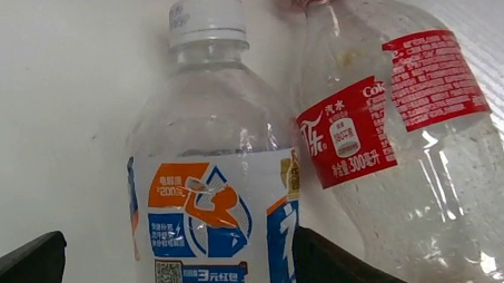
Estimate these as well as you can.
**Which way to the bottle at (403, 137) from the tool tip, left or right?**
Right.

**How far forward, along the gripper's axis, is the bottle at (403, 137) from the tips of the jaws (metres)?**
0.021 m.

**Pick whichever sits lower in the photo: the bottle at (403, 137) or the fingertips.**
The fingertips.

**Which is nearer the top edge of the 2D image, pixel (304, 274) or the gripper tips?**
The gripper tips.

